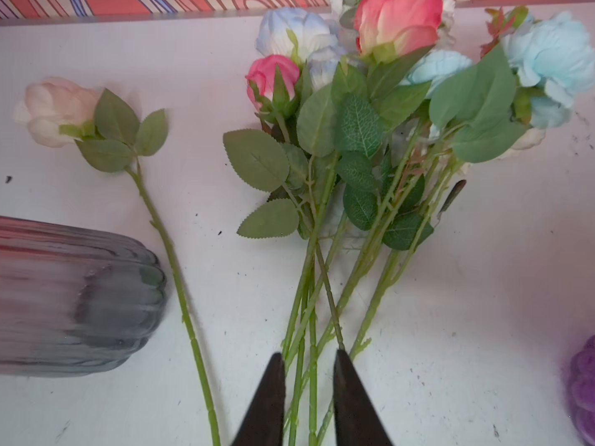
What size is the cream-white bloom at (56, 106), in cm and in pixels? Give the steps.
Actual size ≈ 7.0 cm
Edges: (41, 143), (68, 80)
Apparent size = √((68 - 41)² + (143 - 80)²) = 69 px
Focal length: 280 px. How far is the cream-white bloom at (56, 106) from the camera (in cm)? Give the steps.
Distance = focal length · actual size / apparent size = 280 · 7.0 / 69 = 28.4 cm
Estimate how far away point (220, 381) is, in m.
0.226
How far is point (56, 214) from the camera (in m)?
0.296
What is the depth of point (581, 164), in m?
0.258
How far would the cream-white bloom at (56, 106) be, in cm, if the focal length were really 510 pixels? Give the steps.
Distance = focal length · actual size / apparent size = 510 · 7.0 / 69 = 51.7 cm
